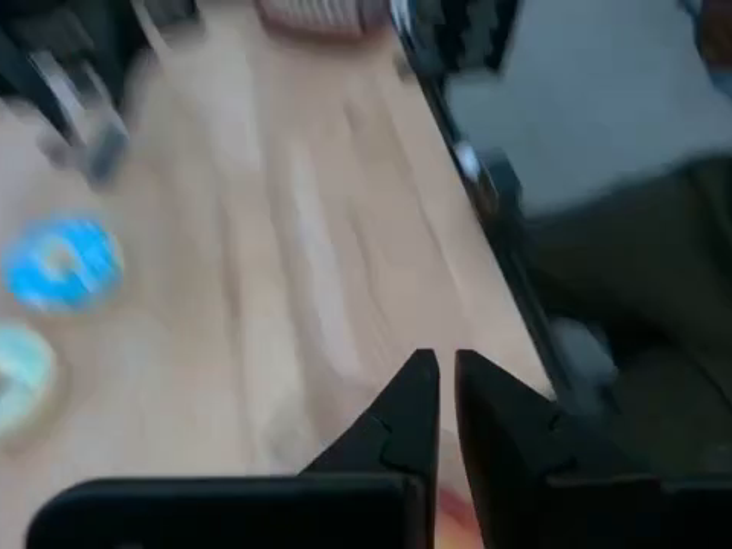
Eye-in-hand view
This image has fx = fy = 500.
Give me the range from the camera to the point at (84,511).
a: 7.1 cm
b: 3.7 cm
b: 3.7 cm

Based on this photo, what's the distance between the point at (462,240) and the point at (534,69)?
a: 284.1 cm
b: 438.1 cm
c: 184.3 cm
c: 184.3 cm

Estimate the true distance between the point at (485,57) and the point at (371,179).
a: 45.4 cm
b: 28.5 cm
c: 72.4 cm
a: 45.4 cm

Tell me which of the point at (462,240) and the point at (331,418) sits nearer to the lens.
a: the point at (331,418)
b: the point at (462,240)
a: the point at (331,418)

